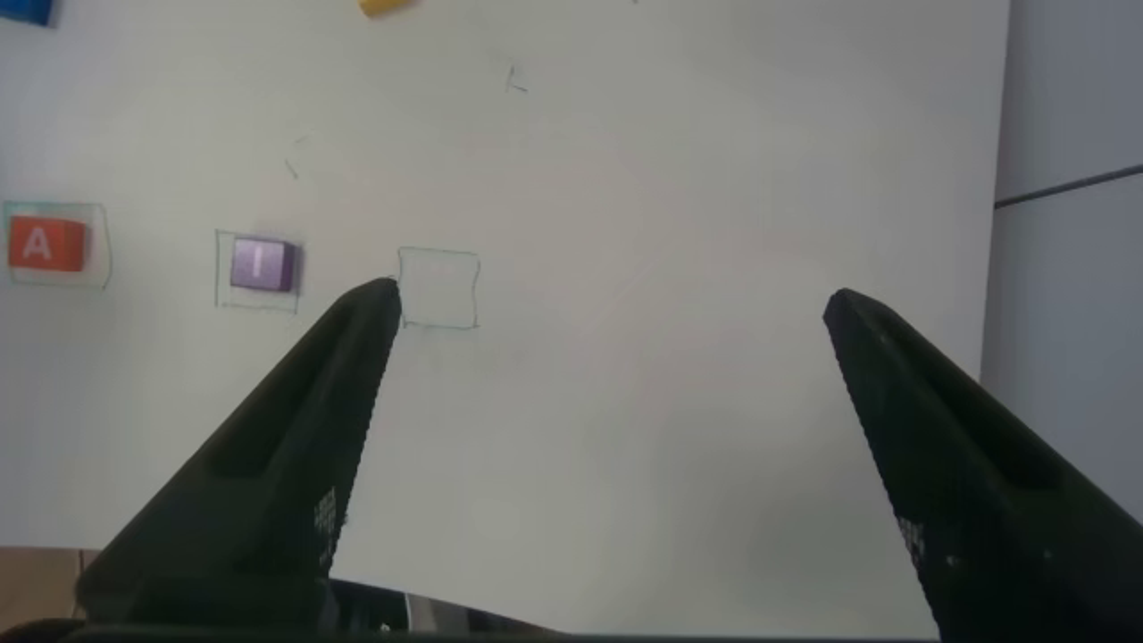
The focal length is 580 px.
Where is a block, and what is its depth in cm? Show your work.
Location: (45, 240)
Edge pixels: (44, 268), (49, 218)
Size in pixels = √((49 - 44)² + (268 - 218)²) = 50 px
Actual size ≈ 2.9 cm
Distance from the camera = focal length × actual size / size in pixels = 580 × 2.9 / 50 = 33.6 cm
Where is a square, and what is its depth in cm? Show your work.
Location: (438, 270)
Edge pixels: (437, 325), (439, 250)
Size in pixels = √((439 - 437)² + (325 - 250)²) = 75 px
Actual size ≈ 4.7 cm
Distance from the camera = focal length × actual size / size in pixels = 580 × 4.7 / 75 = 36.3 cm
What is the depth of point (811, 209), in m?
0.373
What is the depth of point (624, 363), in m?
0.369
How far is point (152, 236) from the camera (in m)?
0.348
